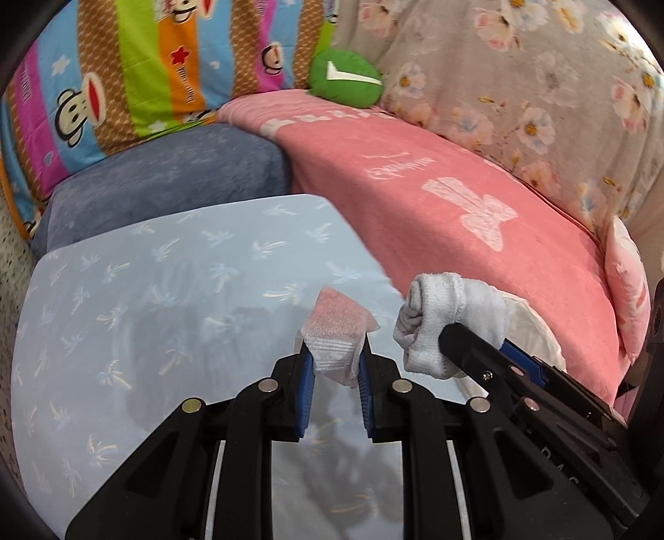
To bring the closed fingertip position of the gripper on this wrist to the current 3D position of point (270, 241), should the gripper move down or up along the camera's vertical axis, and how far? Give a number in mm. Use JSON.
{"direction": "up", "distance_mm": 81}

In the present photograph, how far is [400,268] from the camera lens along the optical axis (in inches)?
20.69

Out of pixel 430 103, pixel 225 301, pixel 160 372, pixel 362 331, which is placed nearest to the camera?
pixel 362 331

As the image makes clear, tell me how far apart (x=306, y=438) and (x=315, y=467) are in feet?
0.105

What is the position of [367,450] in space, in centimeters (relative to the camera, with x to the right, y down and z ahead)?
(2.9, 17.4, 20.4)

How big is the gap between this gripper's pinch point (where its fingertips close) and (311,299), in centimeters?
18.8

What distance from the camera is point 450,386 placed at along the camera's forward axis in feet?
0.859

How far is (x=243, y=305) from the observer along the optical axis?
0.954 ft

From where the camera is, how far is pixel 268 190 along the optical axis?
0.681 meters

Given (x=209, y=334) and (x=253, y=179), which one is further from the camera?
(x=253, y=179)

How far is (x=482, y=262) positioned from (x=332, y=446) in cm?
37.2

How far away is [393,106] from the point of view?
976mm

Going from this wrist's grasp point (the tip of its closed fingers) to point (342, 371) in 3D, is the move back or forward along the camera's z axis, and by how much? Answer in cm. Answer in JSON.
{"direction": "back", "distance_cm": 3.3}

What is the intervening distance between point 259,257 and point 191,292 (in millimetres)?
106

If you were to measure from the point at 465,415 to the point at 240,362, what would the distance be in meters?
0.237

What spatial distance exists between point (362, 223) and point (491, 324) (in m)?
0.464

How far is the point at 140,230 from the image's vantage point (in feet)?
1.103

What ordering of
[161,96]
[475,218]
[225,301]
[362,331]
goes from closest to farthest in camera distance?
[362,331] < [225,301] < [475,218] < [161,96]

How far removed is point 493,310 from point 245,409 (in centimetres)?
11.6

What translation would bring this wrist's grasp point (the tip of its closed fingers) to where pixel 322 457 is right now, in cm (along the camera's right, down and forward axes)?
(-1.4, 13.9, 6.3)

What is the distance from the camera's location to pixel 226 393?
21.7cm

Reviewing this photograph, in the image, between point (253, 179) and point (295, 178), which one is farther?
point (295, 178)

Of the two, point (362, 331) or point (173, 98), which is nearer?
point (362, 331)

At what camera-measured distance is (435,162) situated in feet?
2.098

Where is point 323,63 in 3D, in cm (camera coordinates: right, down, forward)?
(-6.1, -91.9, 84.9)

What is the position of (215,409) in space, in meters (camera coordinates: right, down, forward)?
(-0.039, 0.044, 0.067)

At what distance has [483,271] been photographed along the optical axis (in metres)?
0.398
